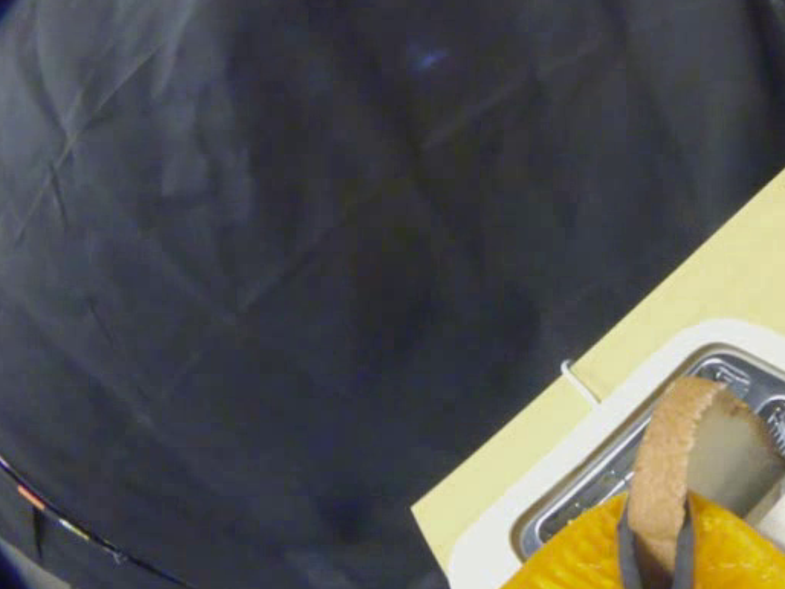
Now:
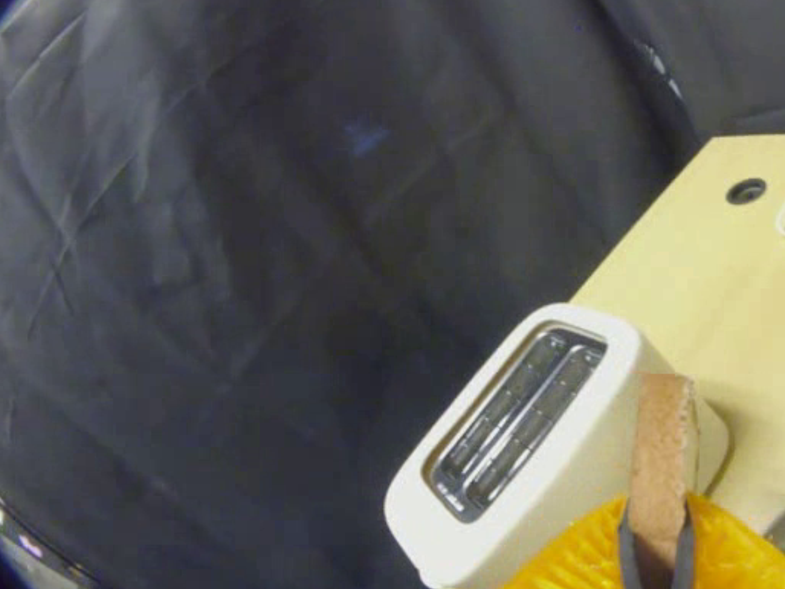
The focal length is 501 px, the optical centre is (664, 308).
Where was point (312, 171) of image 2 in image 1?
[372, 78]
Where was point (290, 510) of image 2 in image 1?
[287, 463]
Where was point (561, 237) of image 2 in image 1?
[652, 193]
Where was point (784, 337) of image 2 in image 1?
out of view
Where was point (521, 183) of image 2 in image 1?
[619, 126]
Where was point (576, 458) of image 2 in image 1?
out of view
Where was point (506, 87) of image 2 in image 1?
[622, 14]
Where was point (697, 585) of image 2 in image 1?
on the gripper
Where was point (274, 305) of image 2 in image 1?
[299, 234]
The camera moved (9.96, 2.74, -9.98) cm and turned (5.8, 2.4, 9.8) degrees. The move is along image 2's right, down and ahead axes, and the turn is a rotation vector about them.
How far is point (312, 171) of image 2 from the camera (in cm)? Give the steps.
Match in image 1: (372, 78)
Lens distortion: too large to triangulate
Depth ≈ 55.6 cm
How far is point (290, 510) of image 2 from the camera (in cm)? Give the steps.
Match in image 1: (287, 463)
Lens distortion: too large to triangulate
Depth ≈ 62.6 cm
